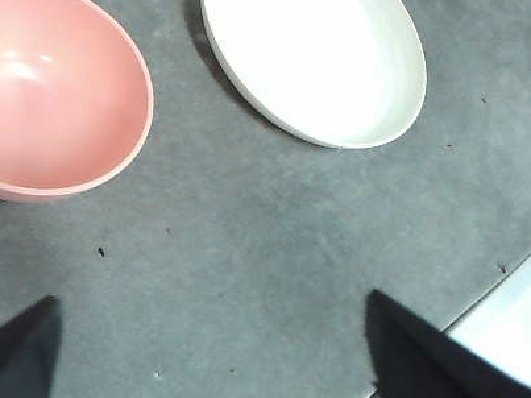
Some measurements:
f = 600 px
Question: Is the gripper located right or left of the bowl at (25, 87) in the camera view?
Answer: right

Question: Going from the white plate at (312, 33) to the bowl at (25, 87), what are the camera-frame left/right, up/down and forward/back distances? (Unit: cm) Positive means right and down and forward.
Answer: (-18.5, +6.1, -13.7)

